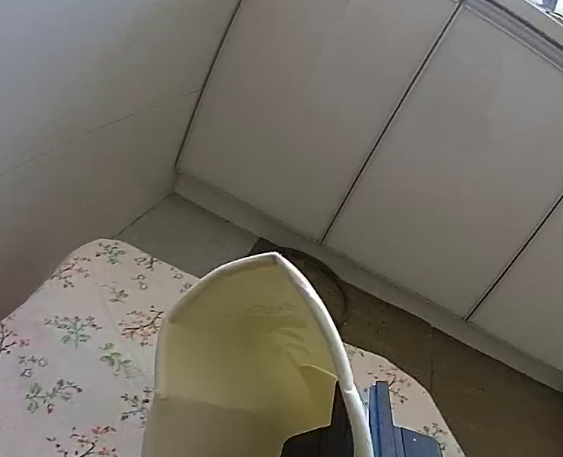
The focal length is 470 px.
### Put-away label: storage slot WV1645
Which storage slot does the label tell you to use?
WV1645

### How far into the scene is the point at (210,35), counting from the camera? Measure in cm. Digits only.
88.5

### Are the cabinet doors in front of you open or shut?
Shut

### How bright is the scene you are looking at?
Rather dim, with soft light

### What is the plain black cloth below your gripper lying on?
The cloth isn't plain black; it's pale with a floral print.

